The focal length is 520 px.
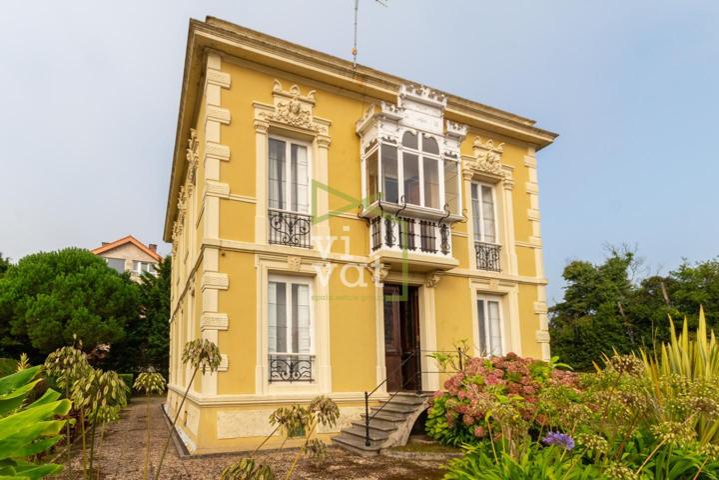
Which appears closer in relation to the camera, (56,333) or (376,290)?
(376,290)

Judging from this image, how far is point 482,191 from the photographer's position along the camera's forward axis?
12.5 metres

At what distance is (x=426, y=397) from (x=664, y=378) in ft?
16.5

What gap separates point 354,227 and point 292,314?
208 cm

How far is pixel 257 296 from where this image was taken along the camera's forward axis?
8969 mm

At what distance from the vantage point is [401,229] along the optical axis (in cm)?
1005

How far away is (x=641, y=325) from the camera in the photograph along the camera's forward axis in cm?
2358

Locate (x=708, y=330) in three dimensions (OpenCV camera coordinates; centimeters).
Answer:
(1507, 390, 2238)

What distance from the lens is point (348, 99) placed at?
34.8 ft

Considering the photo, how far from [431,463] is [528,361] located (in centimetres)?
290

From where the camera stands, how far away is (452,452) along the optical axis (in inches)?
315

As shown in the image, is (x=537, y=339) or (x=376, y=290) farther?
(x=537, y=339)

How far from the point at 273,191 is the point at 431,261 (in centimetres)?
333

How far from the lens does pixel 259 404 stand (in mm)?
8539

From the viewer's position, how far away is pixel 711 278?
24453 millimetres

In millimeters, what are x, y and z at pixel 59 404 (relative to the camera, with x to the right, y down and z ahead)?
(-848, 464, 1464)

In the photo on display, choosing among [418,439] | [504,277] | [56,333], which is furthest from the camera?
[56,333]

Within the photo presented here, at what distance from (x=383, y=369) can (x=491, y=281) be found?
11.1 feet

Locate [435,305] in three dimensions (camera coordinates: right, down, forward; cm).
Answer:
(157, 134, 1062)

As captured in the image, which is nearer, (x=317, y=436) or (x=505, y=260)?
(x=317, y=436)

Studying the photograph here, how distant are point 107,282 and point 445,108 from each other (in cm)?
1923

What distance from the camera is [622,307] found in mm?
25188

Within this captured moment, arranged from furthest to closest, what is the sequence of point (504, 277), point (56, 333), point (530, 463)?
1. point (56, 333)
2. point (504, 277)
3. point (530, 463)
